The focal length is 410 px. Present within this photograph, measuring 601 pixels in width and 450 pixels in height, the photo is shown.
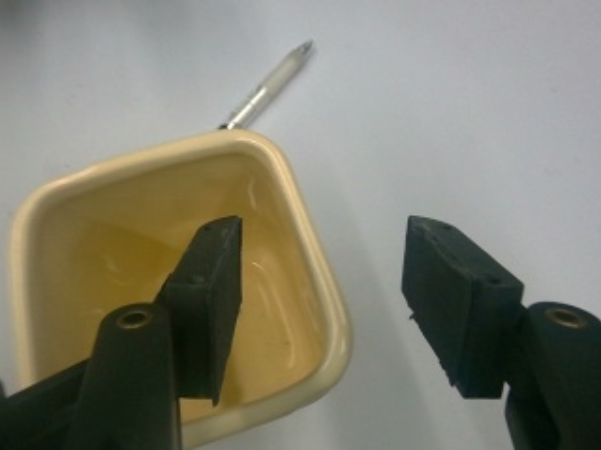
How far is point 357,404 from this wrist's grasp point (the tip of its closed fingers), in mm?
116

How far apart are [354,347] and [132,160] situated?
136mm

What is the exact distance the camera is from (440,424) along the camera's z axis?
0.630ft

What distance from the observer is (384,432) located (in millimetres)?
190

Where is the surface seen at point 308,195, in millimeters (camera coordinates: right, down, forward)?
(5, -17, 238)

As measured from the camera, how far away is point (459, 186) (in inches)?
9.48

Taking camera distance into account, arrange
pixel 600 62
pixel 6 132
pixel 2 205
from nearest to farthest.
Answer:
pixel 2 205 < pixel 6 132 < pixel 600 62

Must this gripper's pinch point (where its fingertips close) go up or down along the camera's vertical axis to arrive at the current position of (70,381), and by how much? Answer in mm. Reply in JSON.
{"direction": "down", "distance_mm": 19}

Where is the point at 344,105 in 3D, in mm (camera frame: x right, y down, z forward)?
(28, -77, 263)

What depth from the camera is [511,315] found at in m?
0.073

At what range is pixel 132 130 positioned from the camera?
10.01 inches

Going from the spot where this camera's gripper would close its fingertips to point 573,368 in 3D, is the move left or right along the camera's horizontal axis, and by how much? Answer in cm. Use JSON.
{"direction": "right", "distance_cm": 3.3}

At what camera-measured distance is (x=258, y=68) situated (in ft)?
0.902

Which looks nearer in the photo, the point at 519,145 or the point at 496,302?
the point at 496,302

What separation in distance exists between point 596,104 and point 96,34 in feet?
1.120

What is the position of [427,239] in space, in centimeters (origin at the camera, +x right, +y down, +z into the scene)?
(2.8, 0.3, 9.0)

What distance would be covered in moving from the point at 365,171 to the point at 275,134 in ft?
0.199

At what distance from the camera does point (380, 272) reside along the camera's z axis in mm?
220

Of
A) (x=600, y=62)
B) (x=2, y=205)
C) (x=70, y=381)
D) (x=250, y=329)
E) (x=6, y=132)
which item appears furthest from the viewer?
(x=600, y=62)

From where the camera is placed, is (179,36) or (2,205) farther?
(179,36)

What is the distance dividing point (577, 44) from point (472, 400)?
9.92 inches

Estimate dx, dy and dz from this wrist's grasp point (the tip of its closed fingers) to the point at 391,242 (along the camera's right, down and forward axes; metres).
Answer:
(0.045, 0.003, 0.114)

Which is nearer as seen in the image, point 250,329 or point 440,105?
point 250,329

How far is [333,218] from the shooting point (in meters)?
0.232

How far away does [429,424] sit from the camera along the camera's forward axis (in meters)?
0.192

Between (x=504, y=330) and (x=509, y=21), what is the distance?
11.70 inches

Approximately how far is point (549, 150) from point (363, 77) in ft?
0.404
